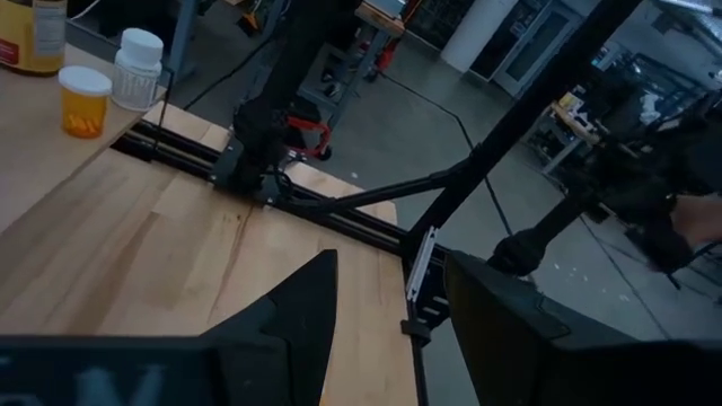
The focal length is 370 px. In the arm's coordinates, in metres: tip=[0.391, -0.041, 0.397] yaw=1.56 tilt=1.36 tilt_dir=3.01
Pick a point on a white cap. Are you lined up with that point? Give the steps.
White cap: pixel (81, 79)
Where the gripper would land, going straight down: below the image
Gap right in the image ≈ -0.260 m
Gap up in the image ≈ 0.310 m
Image right, in the arm's axes = (cos(yaw), sin(yaw)) = (cos(1.56), sin(1.56)) = (0.011, 1.000)
Image up, in the arm's axes = (-sin(yaw), cos(yaw)) = (-1.000, 0.011)
Move = gap right × image right + gap up × image up = -0.260 × (0.011, 1.000) + 0.310 × (-1.000, 0.011) = (-0.313, -0.257) m
Target = tip + move = (0.391, -0.041) + (-0.313, -0.257) = (0.078, -0.298) m
Distance to move = √((-0.313)² + (-0.257)²) = 0.405 m
Lined up (within 0.02 m)? 0.405 ≥ 0.02, so no
